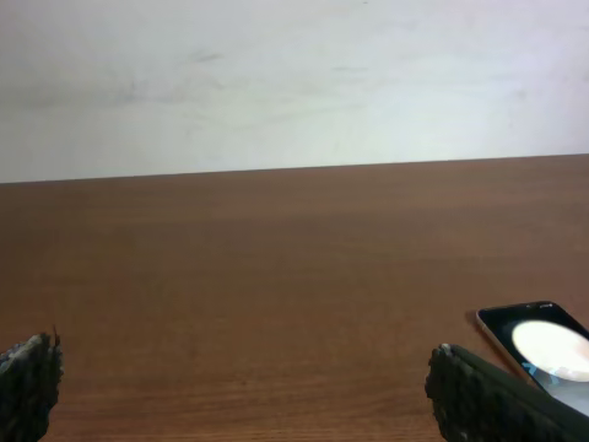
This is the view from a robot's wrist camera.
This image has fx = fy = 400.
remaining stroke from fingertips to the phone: 14.8 centimetres.
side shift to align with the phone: Right 22.3 centimetres.
